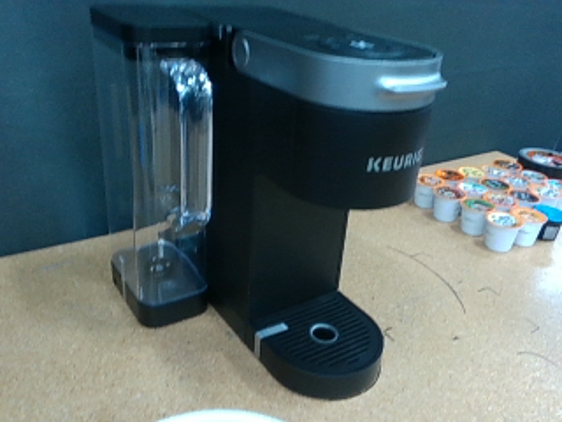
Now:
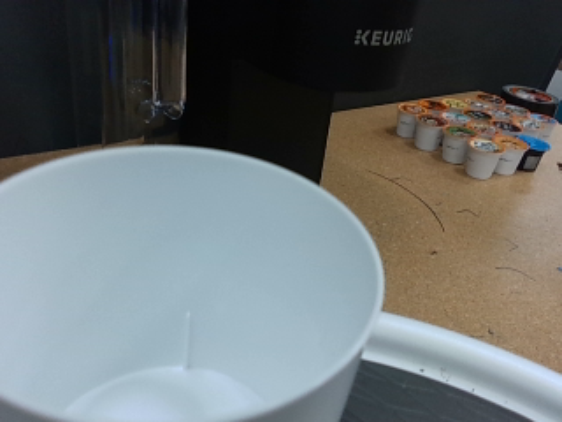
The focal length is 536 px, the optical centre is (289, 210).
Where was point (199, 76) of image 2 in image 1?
[224, 183]
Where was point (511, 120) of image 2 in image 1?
[529, 188]
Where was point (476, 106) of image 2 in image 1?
[493, 174]
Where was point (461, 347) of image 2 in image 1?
out of view
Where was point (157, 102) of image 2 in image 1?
[185, 213]
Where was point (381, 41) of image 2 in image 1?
[392, 166]
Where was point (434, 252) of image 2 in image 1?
[456, 337]
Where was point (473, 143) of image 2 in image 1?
[490, 217]
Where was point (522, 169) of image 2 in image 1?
[542, 239]
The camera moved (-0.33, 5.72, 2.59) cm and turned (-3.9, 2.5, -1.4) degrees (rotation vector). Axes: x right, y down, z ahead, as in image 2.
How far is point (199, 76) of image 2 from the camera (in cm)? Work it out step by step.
Same point in image 1: (224, 183)
Lens distortion: small
Corrected for the turn = (224, 183) rotated by (3.9, -2.5, 1.4) degrees = (201, 144)
Disparity in y = 144 - 76 = 68 px
Pixels from centre = 144 - 210 = -66 px
Depth = (focal length · move down - pixels from centre · move ahead) / disparity = (536 · 5.72 - (-66) · 2.59) / 68 = (3065.92 - (-170.94)) / 68 = 3236.86 / 68 = 47.6 cm
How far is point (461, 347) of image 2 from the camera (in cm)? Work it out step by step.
Same point in image 1: out of view, so can't triangulate
Estimated depth ≈ 18.0 cm
